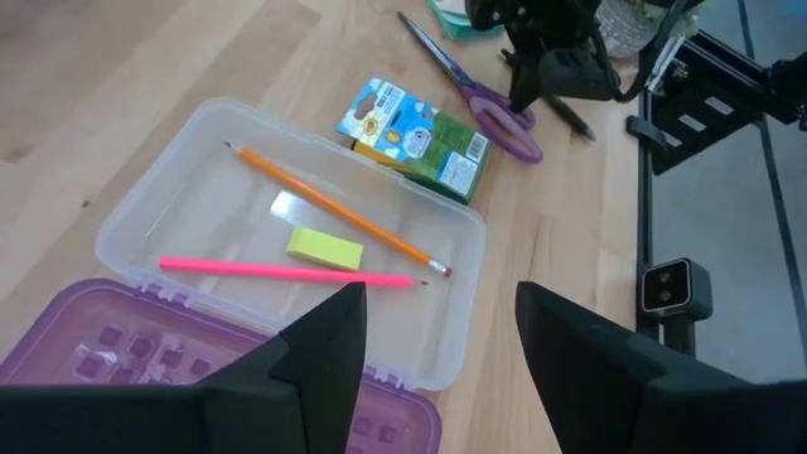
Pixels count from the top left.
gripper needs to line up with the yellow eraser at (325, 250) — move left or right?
Left.
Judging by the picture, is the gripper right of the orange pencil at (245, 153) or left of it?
Right.
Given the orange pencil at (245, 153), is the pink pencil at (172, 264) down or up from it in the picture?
Down.
